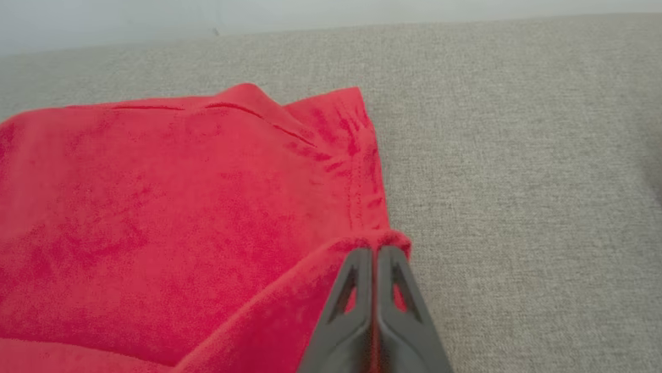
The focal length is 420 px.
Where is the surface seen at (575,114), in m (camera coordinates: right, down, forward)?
(0.133, -0.041, 0.214)

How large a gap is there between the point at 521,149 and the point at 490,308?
0.294 feet

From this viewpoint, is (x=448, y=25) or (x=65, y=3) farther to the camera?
(x=65, y=3)

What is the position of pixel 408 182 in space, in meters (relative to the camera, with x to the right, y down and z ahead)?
(0.038, -0.002, 0.199)

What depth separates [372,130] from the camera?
0.694 feet

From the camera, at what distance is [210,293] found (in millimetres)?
173

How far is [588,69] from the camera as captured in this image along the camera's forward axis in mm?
238

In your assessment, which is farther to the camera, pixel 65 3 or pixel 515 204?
pixel 65 3

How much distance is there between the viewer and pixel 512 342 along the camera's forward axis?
0.14 metres

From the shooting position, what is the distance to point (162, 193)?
0.648 feet

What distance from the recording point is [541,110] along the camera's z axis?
21.9 centimetres

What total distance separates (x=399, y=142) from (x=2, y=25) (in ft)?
1.69

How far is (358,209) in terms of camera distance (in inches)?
7.45

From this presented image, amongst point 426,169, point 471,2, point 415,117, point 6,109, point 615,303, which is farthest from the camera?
point 471,2

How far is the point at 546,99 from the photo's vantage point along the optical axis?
0.734ft

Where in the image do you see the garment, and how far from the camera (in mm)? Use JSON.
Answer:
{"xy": [102, 251], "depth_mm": 188}

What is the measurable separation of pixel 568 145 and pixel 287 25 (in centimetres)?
36.1

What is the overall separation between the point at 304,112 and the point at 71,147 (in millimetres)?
108
